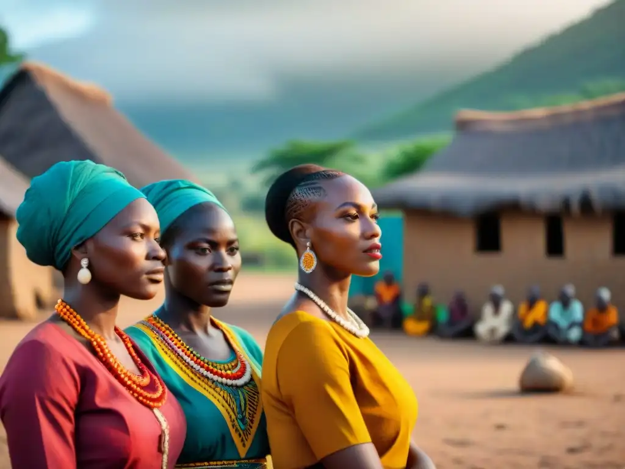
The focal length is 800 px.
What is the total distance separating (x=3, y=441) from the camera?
6.25 metres

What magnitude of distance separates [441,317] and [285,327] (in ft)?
46.0

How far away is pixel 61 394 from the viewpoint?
2061 mm

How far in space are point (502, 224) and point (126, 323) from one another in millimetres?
7625

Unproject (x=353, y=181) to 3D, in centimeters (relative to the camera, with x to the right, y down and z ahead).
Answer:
(14, -18, 277)

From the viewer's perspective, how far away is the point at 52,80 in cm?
2294

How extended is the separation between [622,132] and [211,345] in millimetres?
15743

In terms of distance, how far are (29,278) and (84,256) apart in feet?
52.0

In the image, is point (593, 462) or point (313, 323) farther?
point (593, 462)

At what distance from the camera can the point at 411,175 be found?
18141 mm

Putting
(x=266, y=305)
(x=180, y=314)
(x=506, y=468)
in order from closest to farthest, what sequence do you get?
(x=180, y=314) → (x=506, y=468) → (x=266, y=305)

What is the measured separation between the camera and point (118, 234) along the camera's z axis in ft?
7.50

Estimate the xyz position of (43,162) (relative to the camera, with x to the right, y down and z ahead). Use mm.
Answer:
(-7137, -1904, 21234)

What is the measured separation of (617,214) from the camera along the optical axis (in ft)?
50.6

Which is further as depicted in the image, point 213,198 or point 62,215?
point 213,198

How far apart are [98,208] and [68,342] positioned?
1.27ft

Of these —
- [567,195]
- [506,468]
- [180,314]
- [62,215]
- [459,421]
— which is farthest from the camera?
[567,195]

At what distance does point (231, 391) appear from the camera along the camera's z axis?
2725 millimetres

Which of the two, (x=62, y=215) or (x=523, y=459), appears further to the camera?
(x=523, y=459)

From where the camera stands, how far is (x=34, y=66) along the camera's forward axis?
72.9 feet

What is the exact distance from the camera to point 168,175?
2411cm

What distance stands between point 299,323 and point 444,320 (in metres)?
13.7

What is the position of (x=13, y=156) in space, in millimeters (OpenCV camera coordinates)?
(-8281, -2152, 22125)
